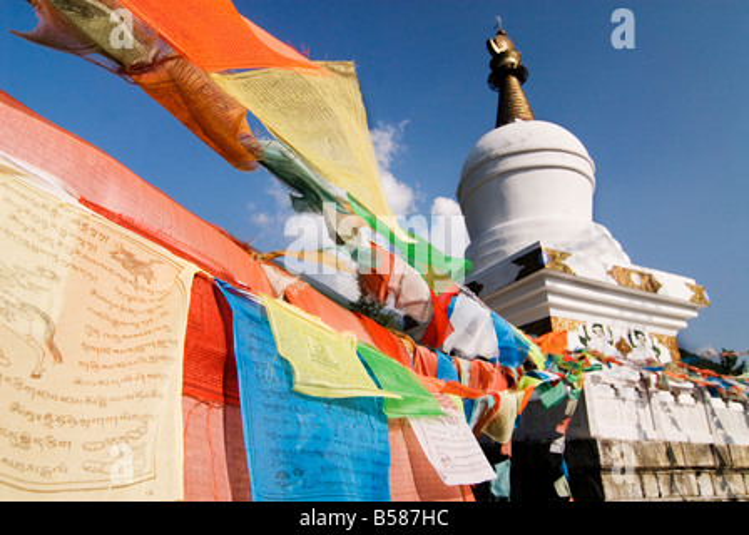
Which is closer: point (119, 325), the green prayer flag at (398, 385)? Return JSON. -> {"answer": "point (119, 325)"}
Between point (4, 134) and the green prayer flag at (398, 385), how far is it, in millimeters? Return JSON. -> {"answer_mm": 1124}
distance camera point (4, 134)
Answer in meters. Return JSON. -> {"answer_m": 1.27}
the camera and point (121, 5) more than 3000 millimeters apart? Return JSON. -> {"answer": false}
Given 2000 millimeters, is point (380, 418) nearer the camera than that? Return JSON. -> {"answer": true}
